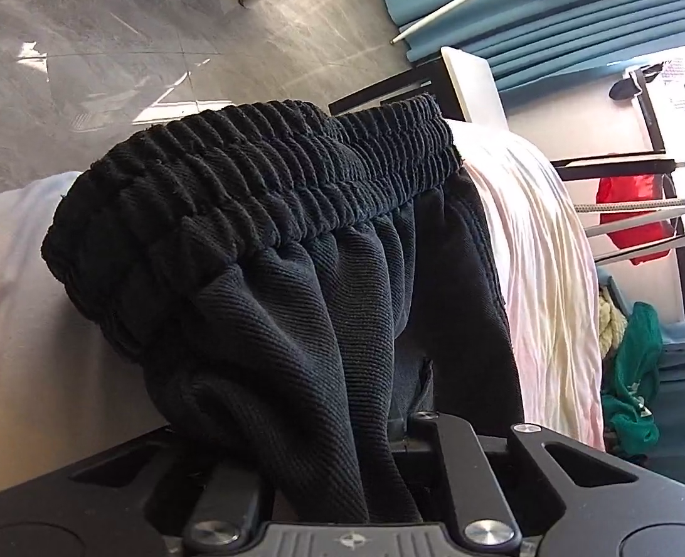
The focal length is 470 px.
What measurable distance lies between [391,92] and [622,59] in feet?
3.284

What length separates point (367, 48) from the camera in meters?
1.750

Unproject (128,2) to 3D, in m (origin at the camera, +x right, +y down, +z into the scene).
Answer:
(-0.532, -0.682, 0.927)

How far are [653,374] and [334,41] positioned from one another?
1906mm

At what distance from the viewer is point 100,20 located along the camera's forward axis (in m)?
0.863

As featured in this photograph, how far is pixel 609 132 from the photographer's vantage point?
171.2 centimetres

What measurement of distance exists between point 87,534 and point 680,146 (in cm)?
231.6

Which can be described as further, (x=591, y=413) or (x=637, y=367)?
(x=637, y=367)

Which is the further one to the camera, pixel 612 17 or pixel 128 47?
pixel 612 17

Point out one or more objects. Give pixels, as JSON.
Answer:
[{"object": "elastic waistband", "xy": [260, 186]}, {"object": "black ribbed-cotton trousers", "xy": [297, 299]}]

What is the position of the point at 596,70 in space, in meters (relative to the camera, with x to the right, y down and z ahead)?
(1.044, -0.866, 1.595)

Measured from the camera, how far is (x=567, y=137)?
1.820 meters

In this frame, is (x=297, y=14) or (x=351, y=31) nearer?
(x=297, y=14)

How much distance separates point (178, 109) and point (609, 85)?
1.691 meters

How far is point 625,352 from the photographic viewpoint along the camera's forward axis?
1625 mm

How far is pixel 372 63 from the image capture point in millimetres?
1746

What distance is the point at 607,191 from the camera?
1.395 metres

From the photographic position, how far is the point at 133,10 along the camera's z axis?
0.939 metres
